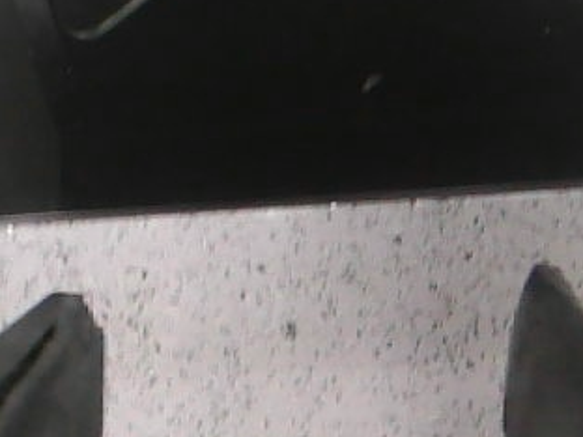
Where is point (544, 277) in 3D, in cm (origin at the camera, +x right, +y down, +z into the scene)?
(3.2, 0.7, 11.6)

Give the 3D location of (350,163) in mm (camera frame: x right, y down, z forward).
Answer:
(21, -20, 323)

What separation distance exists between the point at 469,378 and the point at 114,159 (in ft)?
0.46

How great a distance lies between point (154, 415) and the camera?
28.9 cm

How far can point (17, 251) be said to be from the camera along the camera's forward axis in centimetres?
30.8

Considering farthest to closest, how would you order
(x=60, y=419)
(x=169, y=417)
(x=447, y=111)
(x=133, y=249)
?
(x=447, y=111) → (x=133, y=249) → (x=169, y=417) → (x=60, y=419)

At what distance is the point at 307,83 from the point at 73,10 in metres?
0.09

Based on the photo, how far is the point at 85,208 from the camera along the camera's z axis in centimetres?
31.2

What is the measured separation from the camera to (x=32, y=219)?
31.0 cm

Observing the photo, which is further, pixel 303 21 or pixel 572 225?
pixel 303 21

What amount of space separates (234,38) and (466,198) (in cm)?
10.5

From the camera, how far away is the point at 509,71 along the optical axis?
1.120ft

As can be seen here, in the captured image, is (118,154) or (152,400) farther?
(118,154)

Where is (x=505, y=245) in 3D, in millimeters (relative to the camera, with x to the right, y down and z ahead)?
(74, 9, 317)

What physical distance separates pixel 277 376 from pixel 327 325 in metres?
0.02

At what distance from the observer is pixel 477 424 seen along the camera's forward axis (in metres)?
0.29

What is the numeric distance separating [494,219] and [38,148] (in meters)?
0.16

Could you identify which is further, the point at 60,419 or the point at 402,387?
the point at 402,387

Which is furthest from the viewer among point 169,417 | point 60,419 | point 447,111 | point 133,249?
point 447,111

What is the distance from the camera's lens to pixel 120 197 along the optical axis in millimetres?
314

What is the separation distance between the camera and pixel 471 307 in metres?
0.31

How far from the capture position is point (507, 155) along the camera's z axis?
1.074ft

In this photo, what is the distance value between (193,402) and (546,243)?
0.431ft
